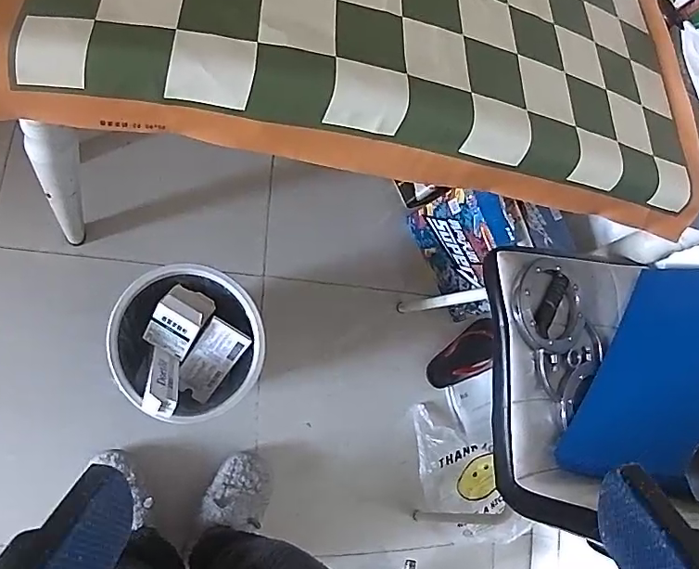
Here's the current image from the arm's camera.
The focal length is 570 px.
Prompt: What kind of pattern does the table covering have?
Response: It has a checkered pattern of green and cream squares with an orange border.

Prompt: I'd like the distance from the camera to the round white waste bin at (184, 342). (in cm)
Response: Approx. 87 cm

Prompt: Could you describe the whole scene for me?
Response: The view looks down on a tiled floor where someone in fuzzy grey footwear stands near a round bin holding a few small cartons. A table with a covering stands at the top, and a chair on the right holds metal rings and a flat blue object. A plastic bag, a dark shoe or slipper and some colorful packaging are on the floor around the chair.

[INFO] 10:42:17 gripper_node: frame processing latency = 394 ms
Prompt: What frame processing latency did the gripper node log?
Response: 394 ms

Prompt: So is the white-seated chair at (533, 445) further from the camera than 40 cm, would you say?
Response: Yes

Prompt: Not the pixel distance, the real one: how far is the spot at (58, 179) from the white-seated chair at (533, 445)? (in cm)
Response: Approx. 82 cm

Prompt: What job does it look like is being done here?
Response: Possibly putting small boxes in a bin

